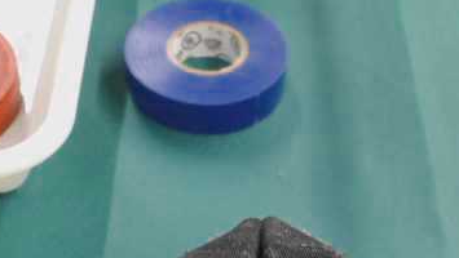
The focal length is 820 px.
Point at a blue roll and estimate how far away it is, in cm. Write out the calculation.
Position in the image: (204, 56)
Edges: (126, 65), (286, 65)
Size in pixels = 286 - 126 = 160 px
Real size ≈ 7.2 cm
Depth = focal length · real size / size in pixels = 820 · 7.2 / 160 = 36.9 cm
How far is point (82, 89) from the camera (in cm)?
37.7
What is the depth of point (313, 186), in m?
0.348
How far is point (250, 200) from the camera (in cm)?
34.1
